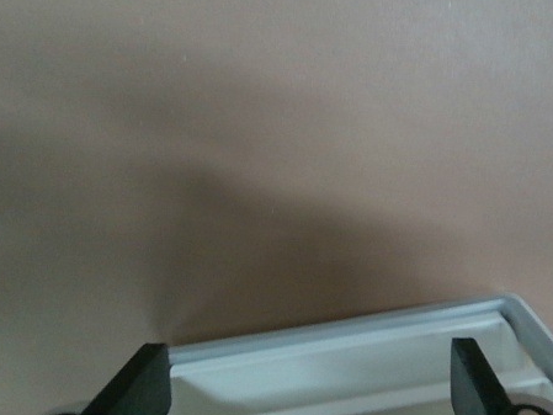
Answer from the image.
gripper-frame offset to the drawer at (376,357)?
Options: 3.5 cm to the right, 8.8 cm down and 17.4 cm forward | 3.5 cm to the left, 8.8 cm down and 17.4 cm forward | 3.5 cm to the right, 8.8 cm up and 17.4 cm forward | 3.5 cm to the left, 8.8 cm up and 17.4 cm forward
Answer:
3.5 cm to the right, 8.8 cm down and 17.4 cm forward
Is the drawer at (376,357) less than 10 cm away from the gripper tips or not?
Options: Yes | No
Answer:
No
